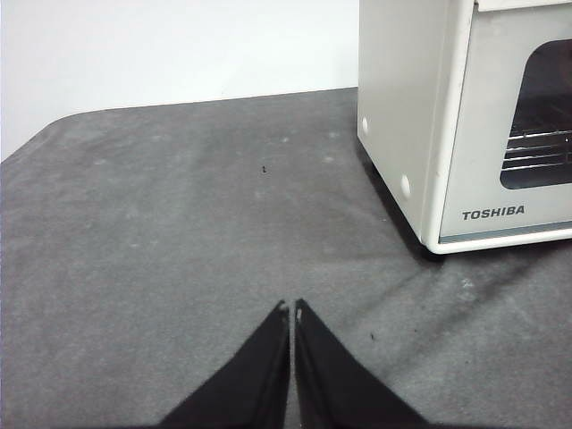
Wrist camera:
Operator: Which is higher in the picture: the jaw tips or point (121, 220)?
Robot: Point (121, 220) is higher in the picture.
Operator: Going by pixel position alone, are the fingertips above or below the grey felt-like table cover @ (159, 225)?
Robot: The fingertips appear below the grey felt-like table cover @ (159, 225) in the 2D image.
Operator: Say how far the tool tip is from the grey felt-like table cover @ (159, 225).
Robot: Distance from the fingertips to the grey felt-like table cover: 273 millimetres.
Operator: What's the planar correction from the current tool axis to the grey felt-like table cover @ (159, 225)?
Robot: The gripper should go 123 millimetres to the left and 69 millimetres down.
